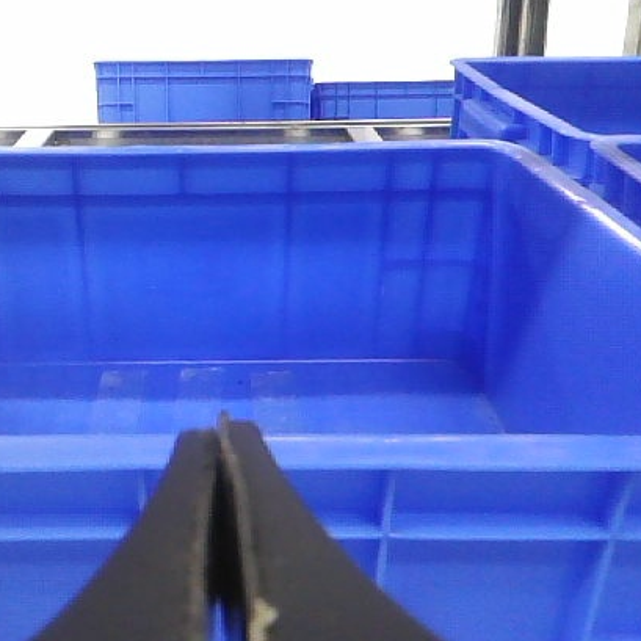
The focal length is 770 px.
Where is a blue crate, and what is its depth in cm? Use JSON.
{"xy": [251, 88], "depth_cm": 145.7}
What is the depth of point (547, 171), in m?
0.43
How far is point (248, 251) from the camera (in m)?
0.51
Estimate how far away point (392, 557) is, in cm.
22.2
